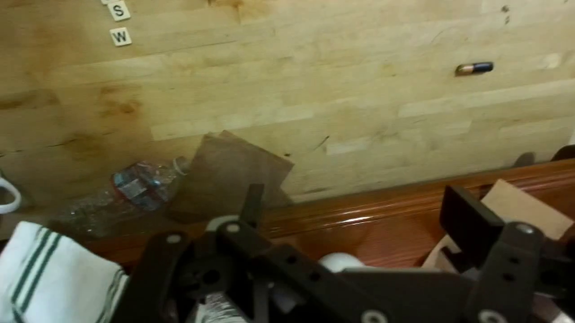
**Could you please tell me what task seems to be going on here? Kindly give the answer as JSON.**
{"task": "picking up or sorting small items on a wooden surface", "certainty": "low", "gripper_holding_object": "unclear"}

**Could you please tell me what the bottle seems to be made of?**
Clear plastic

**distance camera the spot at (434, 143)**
554 mm

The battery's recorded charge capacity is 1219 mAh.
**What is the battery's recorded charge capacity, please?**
1219 mAh

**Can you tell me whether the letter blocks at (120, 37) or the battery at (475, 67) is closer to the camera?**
The letter blocks

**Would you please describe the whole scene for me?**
A dark gripper reaches in from the bottom of the view over a light wooden surface with a reddish-brown wooden edge. A few letter tiles, a battery, a clear plastic bottle and a brown papery item are scattered about. A white cloth with green stripes lies in the lower left corner.

